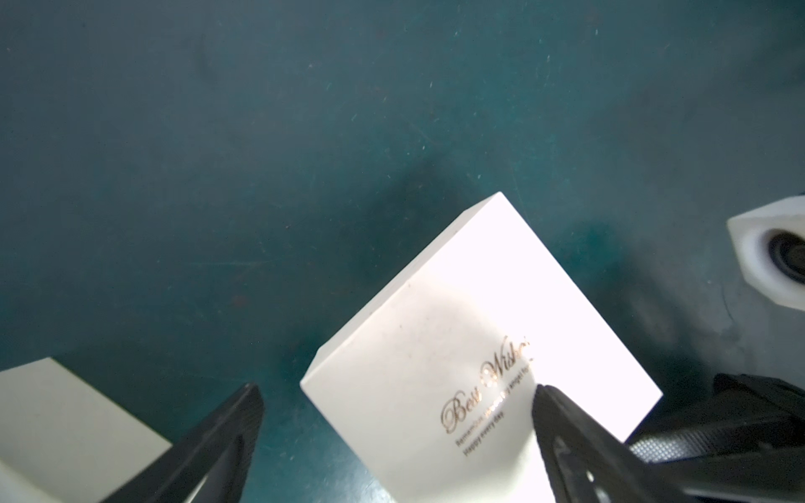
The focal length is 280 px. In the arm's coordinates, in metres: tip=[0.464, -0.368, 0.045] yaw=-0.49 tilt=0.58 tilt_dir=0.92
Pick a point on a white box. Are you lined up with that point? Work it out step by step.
White box: at (482, 323)
Where the gripper would land: (399, 404)
Offset right in the image ~ 0.027 m
Offset up in the image ~ 0.027 m
Image right, in the arm's axes = (cos(yaw), sin(yaw)) = (cos(-0.49), sin(-0.49)) = (0.882, -0.471)
Image up, in the arm's axes = (-sin(yaw), cos(yaw)) = (0.471, 0.882)
Move = offset right * image right + offset up * image up = 0.027 * (0.882, -0.471) + 0.027 * (0.471, 0.882) = (0.037, 0.011) m
Target = tip + move = (0.464, -0.368) + (0.037, 0.011) = (0.501, -0.357) m
Distance to move = sqrt(0.037**2 + 0.011**2) = 0.039 m
Lined up (within 0.02 m)? 0.039 >= 0.02, so no
